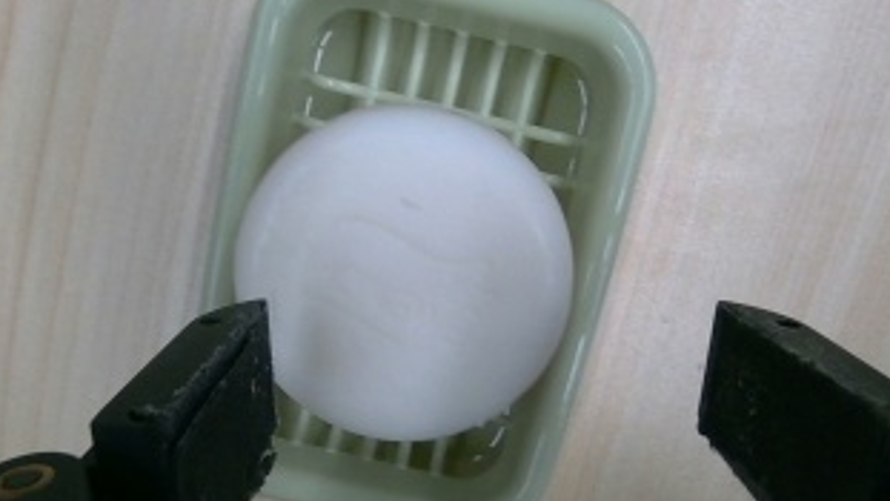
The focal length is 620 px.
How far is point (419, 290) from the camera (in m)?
0.114
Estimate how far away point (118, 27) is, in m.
0.154
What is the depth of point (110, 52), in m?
0.155
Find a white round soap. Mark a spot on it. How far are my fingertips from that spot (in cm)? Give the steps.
Where the fingertips would meet: pixel (488, 342), depth: about 11.4 cm
White round soap: pixel (402, 253), depth: about 11.2 cm
Ahead = object depth - fingertip depth = 11.2 - 11.4 = -0.2 cm
Right of the fingertips: about -1.6 cm
Down from the fingertips: about -1.6 cm
Total distance = sqrt(ahead^2 + right^2 + down^2) = sqrt((-0.2)^2 + (-1.6)^2 + (-1.6)^2) = 2.3 cm
